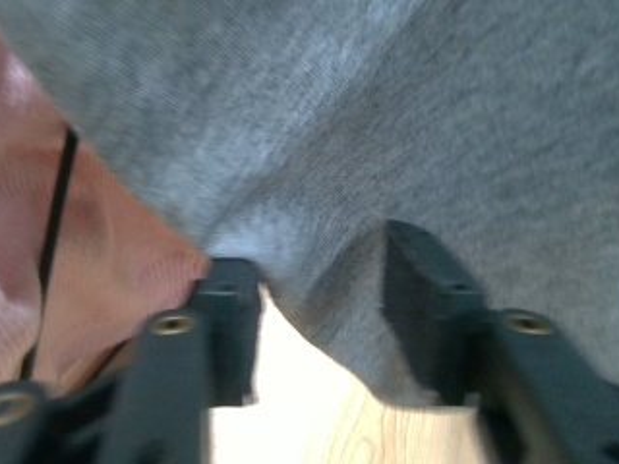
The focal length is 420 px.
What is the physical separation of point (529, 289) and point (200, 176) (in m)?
0.108

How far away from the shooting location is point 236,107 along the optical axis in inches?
4.29

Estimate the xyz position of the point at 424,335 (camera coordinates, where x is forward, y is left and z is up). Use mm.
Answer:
(84, -22, -20)

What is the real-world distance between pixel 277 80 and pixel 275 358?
0.190 metres

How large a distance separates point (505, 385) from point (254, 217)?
76 millimetres

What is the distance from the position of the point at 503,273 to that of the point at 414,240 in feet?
0.158

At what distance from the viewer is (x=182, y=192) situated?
11.1 cm

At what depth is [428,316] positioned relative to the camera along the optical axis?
8.2 cm

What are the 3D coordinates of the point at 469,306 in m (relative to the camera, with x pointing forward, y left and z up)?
(0.078, -0.029, -0.014)

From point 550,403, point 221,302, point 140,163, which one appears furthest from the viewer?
point 140,163

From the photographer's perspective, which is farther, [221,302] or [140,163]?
[140,163]

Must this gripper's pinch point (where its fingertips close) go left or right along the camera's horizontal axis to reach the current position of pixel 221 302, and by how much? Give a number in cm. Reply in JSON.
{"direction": "left", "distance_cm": 1.8}

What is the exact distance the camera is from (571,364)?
0.063 m

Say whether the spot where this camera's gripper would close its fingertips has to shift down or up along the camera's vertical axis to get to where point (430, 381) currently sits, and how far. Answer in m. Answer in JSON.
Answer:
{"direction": "down", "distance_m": 0.021}

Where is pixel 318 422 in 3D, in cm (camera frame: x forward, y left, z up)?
(23.6, -0.5, -10.7)

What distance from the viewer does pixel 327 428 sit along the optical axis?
23.5 centimetres

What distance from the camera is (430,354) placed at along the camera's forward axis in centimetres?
8.1

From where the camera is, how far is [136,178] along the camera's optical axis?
10.9 cm

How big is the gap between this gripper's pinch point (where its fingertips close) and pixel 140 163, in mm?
53

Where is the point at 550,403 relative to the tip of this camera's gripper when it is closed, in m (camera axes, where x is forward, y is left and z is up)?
(-0.058, -0.030, -0.014)

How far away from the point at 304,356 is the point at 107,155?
192mm

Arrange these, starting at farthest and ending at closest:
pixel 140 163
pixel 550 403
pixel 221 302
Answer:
pixel 140 163
pixel 221 302
pixel 550 403

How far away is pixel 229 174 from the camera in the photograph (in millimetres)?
112

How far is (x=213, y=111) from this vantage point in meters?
0.108

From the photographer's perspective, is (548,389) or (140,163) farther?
(140,163)
